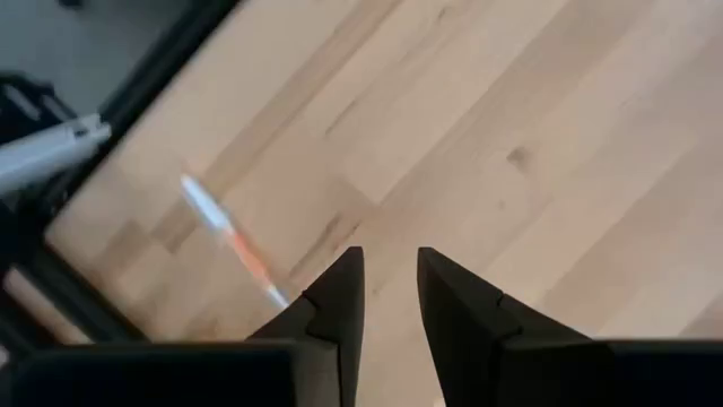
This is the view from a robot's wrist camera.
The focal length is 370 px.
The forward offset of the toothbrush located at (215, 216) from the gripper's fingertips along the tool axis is 176 mm.
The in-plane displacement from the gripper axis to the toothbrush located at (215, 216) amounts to 128 mm left and 59 mm down.
